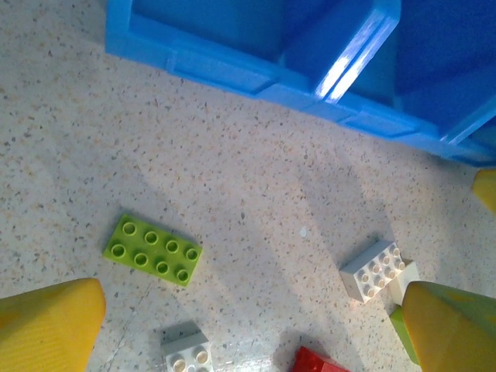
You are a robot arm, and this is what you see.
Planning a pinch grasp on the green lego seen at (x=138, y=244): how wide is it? 3 cm
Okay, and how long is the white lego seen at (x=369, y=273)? 7 cm
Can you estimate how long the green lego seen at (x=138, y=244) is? 6 cm
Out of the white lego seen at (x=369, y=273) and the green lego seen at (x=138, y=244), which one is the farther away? the white lego
